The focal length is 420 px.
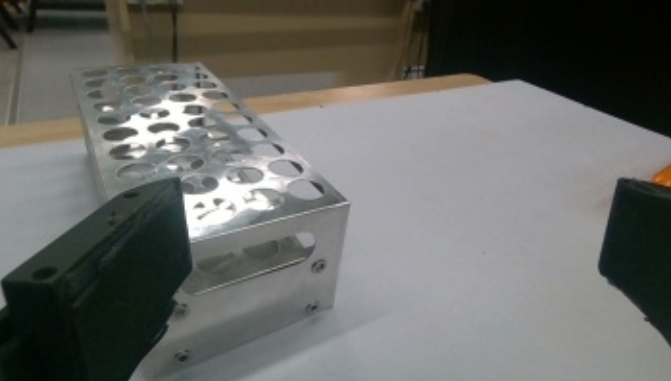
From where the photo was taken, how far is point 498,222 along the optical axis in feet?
1.092

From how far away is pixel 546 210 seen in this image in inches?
13.98

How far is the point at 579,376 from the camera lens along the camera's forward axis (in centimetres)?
21.6

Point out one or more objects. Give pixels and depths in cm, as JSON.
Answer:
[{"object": "metal rack", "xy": [222, 185], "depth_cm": 21.0}]

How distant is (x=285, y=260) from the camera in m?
0.204

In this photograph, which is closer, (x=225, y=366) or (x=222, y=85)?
(x=225, y=366)

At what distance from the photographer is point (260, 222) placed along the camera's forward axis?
18.6 centimetres

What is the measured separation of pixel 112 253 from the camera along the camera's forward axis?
0.219ft

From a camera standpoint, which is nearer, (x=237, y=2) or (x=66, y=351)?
(x=66, y=351)

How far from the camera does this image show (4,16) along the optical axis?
3.107 metres

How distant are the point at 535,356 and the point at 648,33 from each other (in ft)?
3.909

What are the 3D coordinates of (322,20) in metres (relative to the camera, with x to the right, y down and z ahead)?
(-0.055, -0.703, 1.708)

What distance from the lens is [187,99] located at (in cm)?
30.0

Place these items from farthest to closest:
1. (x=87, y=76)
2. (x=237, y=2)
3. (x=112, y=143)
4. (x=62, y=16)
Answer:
(x=62, y=16) → (x=237, y=2) → (x=87, y=76) → (x=112, y=143)

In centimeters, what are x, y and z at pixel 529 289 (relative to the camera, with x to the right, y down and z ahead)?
(12.7, 6.5, 26.9)

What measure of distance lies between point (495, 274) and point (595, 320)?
0.063 meters

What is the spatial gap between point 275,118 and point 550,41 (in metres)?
1.184

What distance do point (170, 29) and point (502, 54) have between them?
1174 millimetres
